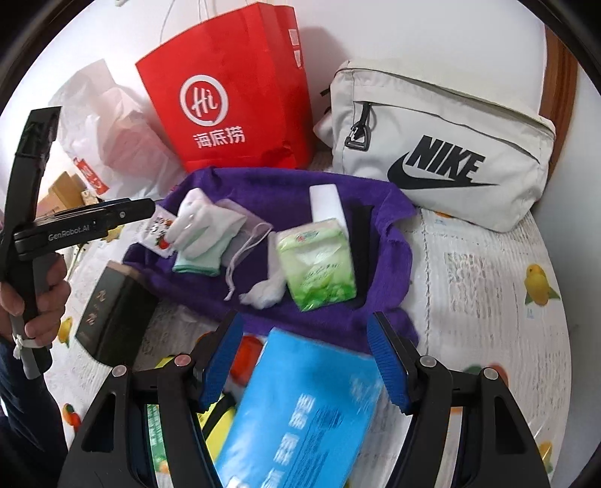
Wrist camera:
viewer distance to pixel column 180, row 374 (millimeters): 63
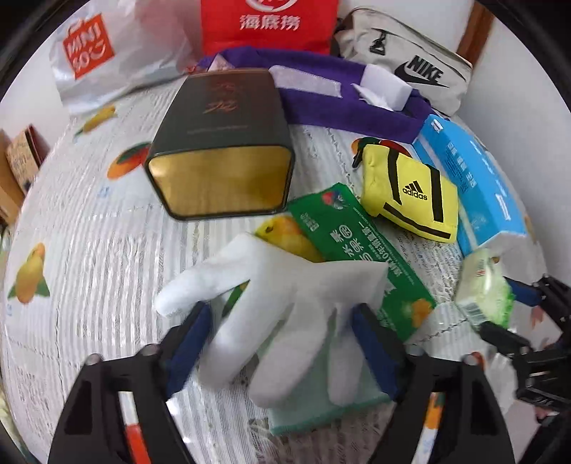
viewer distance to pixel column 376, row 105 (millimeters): 226
